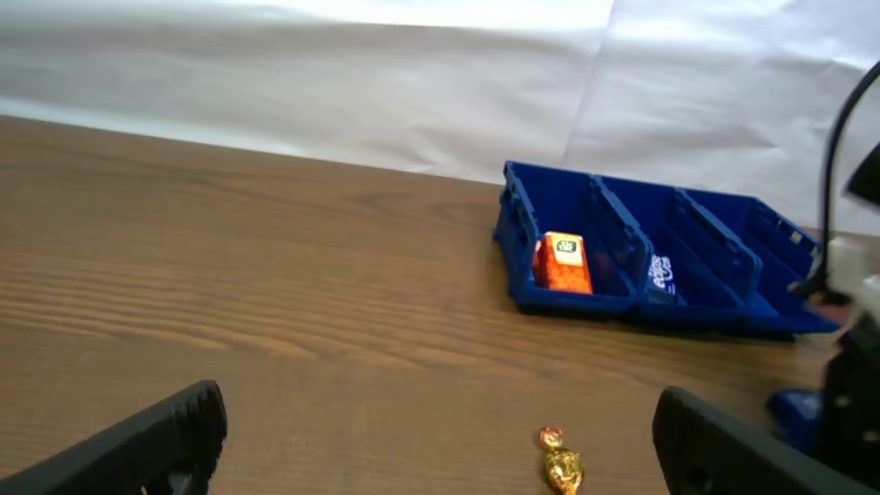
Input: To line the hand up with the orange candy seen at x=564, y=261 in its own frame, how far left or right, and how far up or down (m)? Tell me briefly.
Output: Move the gripper 0.100 meters right and 0.111 meters down.
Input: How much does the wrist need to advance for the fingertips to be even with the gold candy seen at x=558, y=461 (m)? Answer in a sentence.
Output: Moving straight along its axis, the tool tip reaches the level of the gold candy seen at x=558, y=461 after 0.112 meters.
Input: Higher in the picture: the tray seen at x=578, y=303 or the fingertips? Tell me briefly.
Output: The tray seen at x=578, y=303 is higher in the picture.
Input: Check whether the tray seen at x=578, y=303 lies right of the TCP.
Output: Yes.
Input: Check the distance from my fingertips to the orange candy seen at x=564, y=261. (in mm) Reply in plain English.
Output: Straight-line range from the fingertips to the orange candy seen at x=564, y=261: 318 millimeters.
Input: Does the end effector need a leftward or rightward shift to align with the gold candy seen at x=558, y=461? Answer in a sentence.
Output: From the hand's current position, the gold candy seen at x=558, y=461 is to the right.
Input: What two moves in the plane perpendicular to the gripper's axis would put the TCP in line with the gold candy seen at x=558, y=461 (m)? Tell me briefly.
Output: You'd move 0.069 meters right and 0.155 meters down.
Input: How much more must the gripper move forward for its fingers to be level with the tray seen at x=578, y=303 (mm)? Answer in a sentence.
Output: Projected onto the approach axis, the distance from the fingertips to the tray seen at x=578, y=303 comes to 251 millimeters.
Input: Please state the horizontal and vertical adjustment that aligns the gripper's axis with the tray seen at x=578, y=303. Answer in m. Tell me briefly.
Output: You'd move 0.108 meters right and 0.134 meters down.
